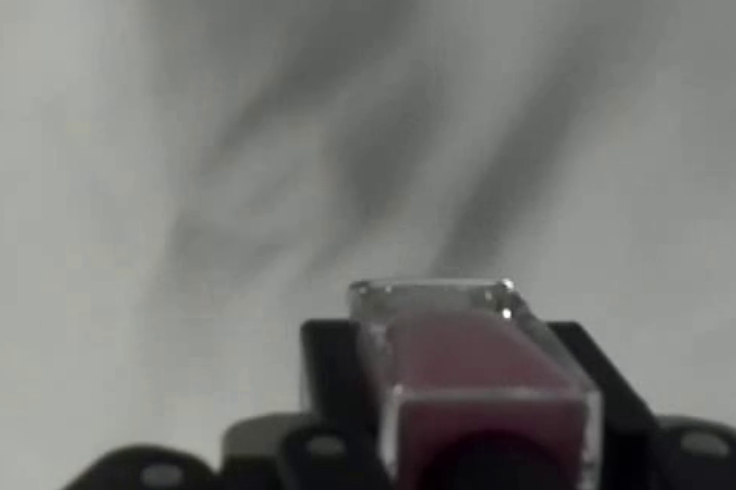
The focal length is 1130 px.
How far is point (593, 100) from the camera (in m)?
0.211
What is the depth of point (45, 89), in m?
0.213
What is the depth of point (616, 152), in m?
0.214
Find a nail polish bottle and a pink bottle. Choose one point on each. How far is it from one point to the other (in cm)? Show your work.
Nail polish bottle: pixel (490, 417), depth: about 13.6 cm
Pink bottle: pixel (475, 350), depth: about 14.7 cm
Offset across the image: about 0.7 cm
Depth offset = 14.7 - 13.6 = 1.1 cm
Straight-line distance = sqrt(offset across the image^2 + depth offset^2) = sqrt(0.7^2 + 1.1^2) = 1.3 cm
